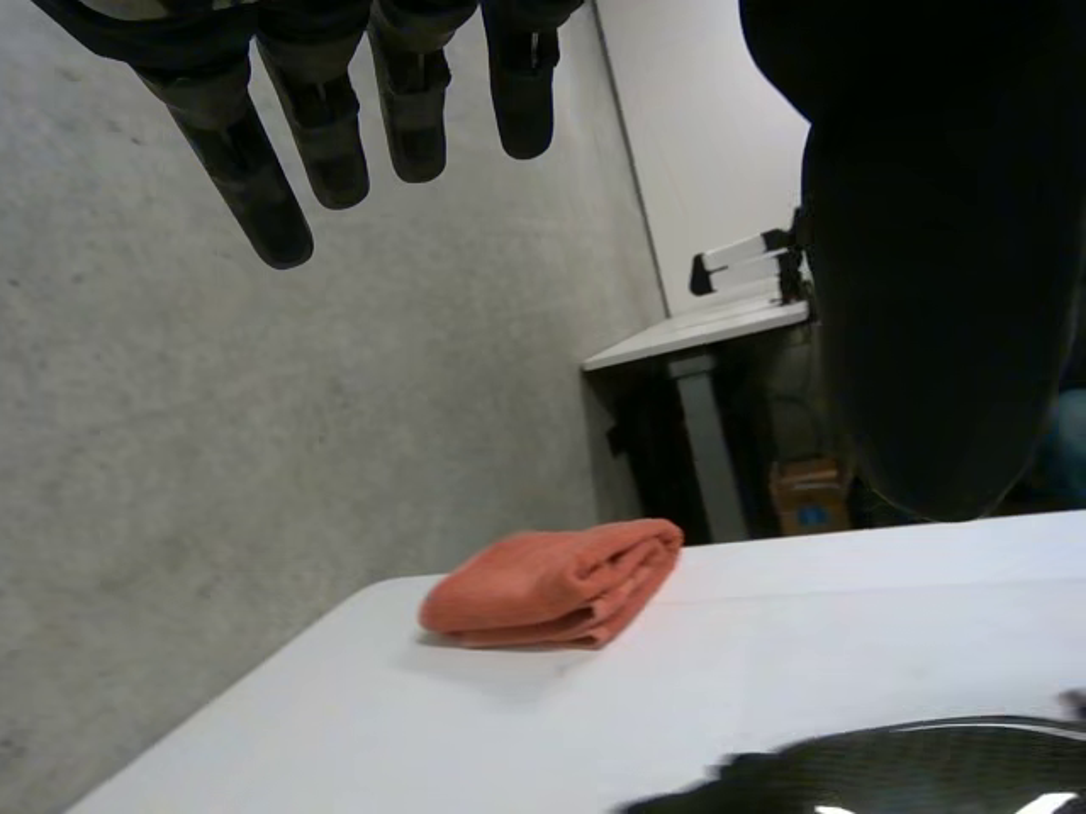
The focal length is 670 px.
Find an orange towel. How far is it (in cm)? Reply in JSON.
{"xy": [552, 585], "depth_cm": 57.2}
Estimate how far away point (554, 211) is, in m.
1.826
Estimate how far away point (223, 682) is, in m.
0.703
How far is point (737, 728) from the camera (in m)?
0.428
